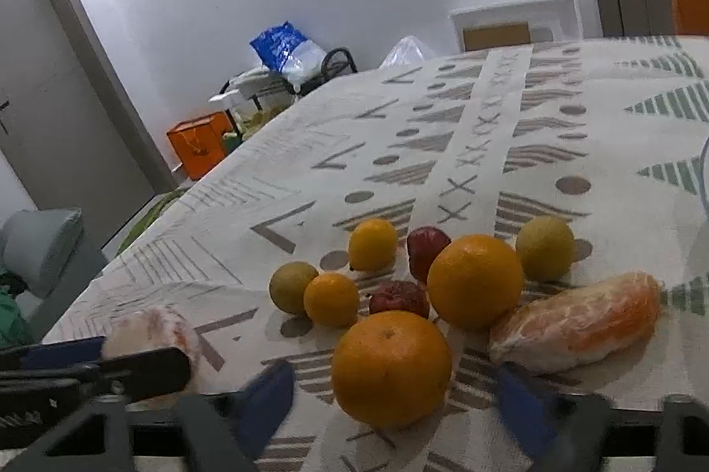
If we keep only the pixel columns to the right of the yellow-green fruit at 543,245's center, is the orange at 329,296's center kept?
no

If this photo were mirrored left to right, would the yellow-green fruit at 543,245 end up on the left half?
yes

